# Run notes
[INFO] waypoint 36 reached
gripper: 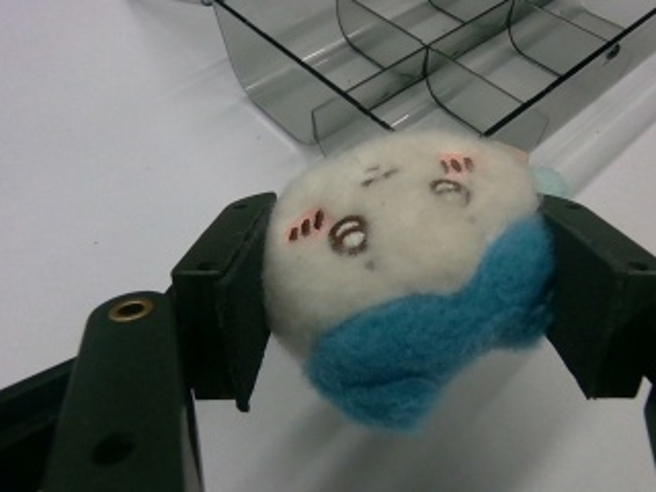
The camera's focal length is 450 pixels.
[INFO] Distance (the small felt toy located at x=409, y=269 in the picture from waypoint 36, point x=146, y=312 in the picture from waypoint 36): 41 millimeters
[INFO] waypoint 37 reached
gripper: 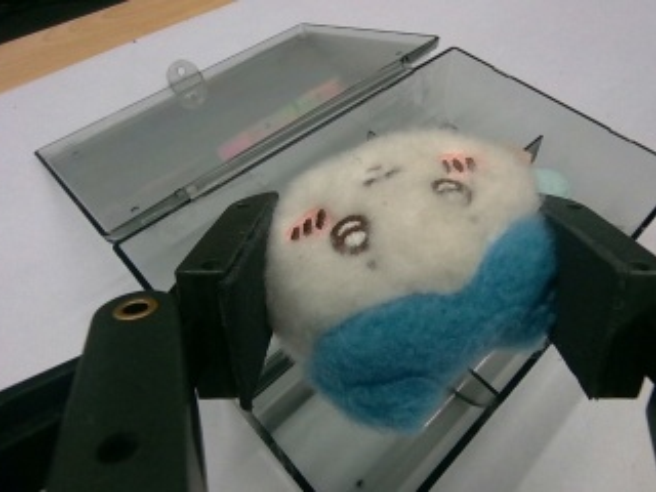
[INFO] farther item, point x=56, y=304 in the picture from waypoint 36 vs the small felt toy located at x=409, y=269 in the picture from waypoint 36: point x=56, y=304 in the picture from waypoint 36
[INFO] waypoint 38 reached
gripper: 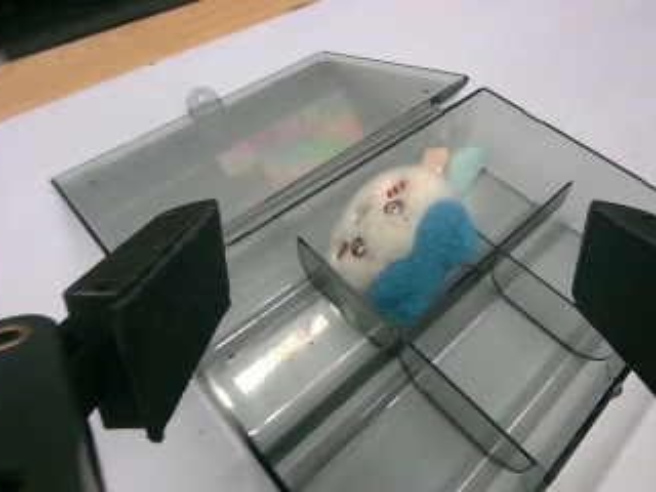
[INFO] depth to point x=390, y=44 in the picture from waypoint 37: 298 millimeters
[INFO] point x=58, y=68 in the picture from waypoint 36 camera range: 240 millimeters
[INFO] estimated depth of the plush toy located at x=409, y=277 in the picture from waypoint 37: 69 millimeters
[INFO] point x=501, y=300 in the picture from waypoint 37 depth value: 71 millimeters
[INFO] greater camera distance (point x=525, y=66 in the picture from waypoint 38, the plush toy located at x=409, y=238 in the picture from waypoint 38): point x=525, y=66 in the picture from waypoint 38
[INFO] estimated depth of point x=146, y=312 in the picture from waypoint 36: 72 millimeters
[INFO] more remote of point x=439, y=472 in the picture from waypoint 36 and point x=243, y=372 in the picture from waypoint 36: point x=439, y=472 in the picture from waypoint 36
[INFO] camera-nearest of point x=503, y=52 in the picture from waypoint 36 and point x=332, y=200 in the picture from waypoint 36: point x=332, y=200 in the picture from waypoint 36
